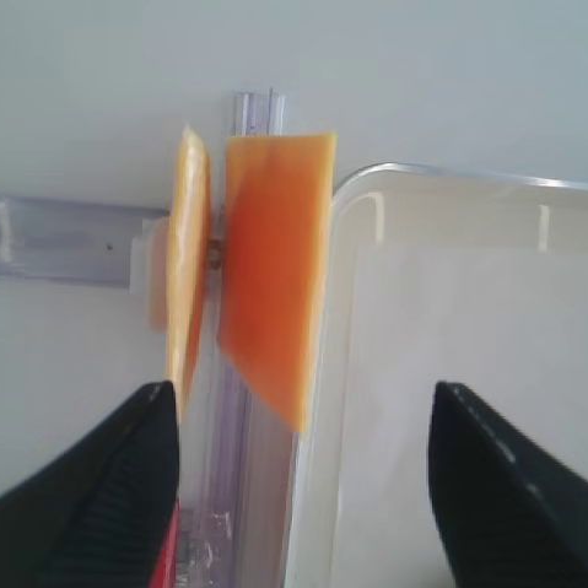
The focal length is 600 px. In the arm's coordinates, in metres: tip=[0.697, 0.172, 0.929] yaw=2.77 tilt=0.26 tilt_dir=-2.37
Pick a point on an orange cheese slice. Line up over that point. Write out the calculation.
Orange cheese slice: pixel (279, 177)
Where the gripper would land: (279, 333)
Error right in the picture ≈ 0.001 m
Error up in the picture ≈ 0.048 m
Picture right, in the arm's axes = (cos(yaw), sin(yaw)) = (cos(2.77), sin(2.77)) = (-0.932, 0.363)
Picture up, in the arm's axes = (-sin(yaw), cos(yaw)) = (-0.363, -0.932)
Move = error right × picture right + error up × picture up = 0.001 × (-0.932, 0.363) + 0.048 × (-0.363, -0.932) = (-0.018, -0.044) m
New position = tip + move = (0.697, 0.172) + (-0.018, -0.044) = (0.679, 0.128) m
Length of the move = √((-0.018)² + (-0.044)²) = 0.048 m
Lined up before moving (within 0.02 m)? 0.048 ≥ 0.02, so no
